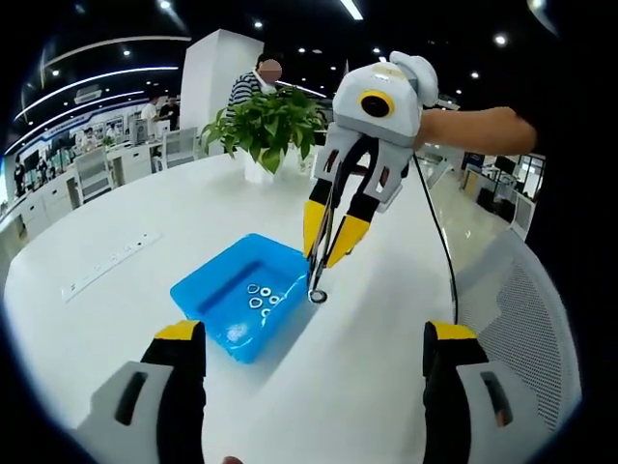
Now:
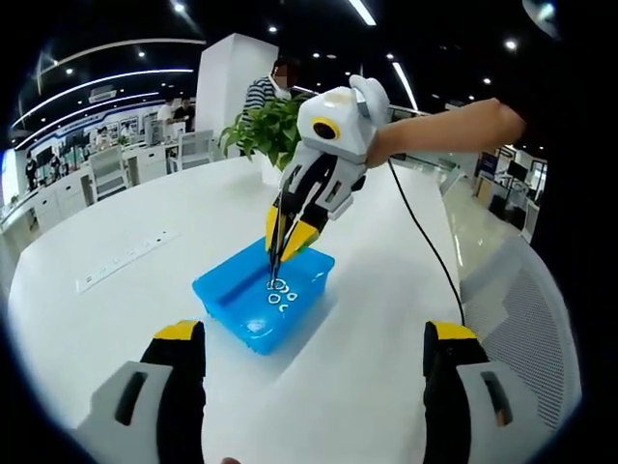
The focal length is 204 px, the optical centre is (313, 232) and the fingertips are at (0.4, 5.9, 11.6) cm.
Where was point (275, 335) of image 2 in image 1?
[258, 343]
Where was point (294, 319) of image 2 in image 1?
[278, 324]
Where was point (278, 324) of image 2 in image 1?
[260, 330]
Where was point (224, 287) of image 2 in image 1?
[204, 292]
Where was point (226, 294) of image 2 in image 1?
[206, 299]
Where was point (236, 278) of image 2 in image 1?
[216, 282]
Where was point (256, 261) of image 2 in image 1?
[237, 263]
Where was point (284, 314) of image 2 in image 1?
[266, 319]
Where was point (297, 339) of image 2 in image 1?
[282, 345]
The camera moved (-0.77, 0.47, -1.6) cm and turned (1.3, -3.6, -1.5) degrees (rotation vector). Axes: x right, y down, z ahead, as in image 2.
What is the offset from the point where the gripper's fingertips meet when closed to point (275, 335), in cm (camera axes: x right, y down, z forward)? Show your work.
In image 1: (258, 343)
Lens distortion: too large to triangulate
Depth by eye ≈ 20.1 cm
Right of the camera ≈ -4.1 cm
Down from the camera ≈ 11.3 cm
Offset = (right, down, depth) - fingertips = (-4.1, 11.3, 20.1) - (0.4, 5.9, 11.6) = (-4.5, 5.4, 8.5) cm
If I closed now, would that point be between the fingertips? no
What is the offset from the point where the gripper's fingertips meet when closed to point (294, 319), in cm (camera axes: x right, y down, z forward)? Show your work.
In image 1: (278, 324)
Lens distortion: small
Without the rotation = (278, 324) rotated by (-1.3, 3.6, 1.5) degrees = (288, 328)
Disparity in y = 328 - 319 = 9 px, too small to triangulate
Depth by eye ≈ 24.0 cm
Right of the camera ≈ -2.3 cm
Down from the camera ≈ 10.9 cm
Offset = (right, down, depth) - fingertips = (-2.3, 10.9, 24.0) - (0.4, 5.9, 11.6) = (-2.7, 5.0, 12.4) cm
If I closed now, would that point be between the fingertips? no
